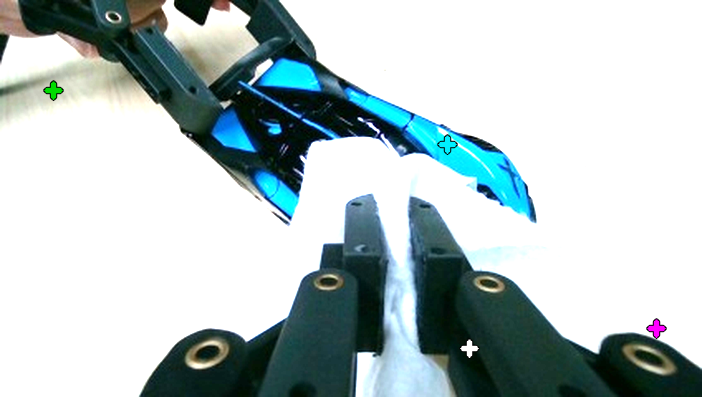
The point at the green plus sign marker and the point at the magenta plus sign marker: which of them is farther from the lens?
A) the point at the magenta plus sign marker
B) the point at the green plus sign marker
B

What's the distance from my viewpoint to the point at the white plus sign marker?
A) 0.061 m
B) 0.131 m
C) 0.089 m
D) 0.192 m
A

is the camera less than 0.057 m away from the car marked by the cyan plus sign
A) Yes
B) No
B

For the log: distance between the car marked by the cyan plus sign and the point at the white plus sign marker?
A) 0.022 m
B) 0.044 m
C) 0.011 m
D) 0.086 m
D

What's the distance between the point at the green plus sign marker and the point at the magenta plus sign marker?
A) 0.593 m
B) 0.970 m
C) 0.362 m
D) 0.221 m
C

